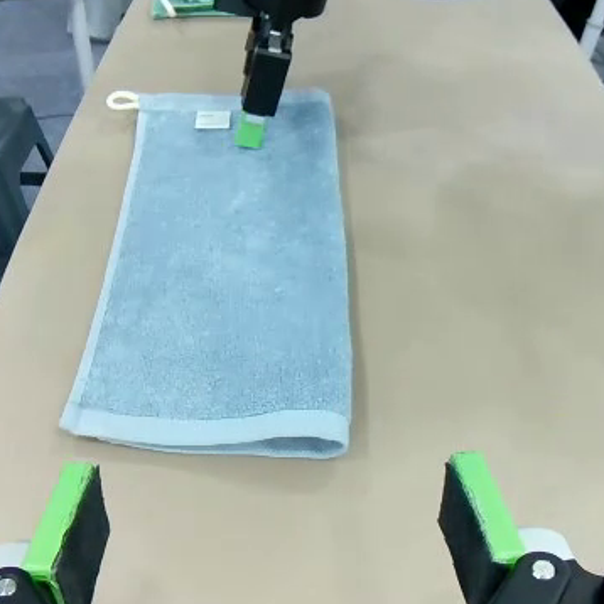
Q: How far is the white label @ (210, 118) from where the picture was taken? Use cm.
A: The z-distance from the camera to the white label @ (210, 118) is 55.7 cm.
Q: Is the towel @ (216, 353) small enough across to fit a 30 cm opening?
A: Yes
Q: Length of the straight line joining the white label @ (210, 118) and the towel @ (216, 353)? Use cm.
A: The real-world distance between the white label @ (210, 118) and the towel @ (216, 353) is approximately 25.7 cm.
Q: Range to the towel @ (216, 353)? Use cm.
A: The camera sees the towel @ (216, 353) at a depth of 40.6 cm.
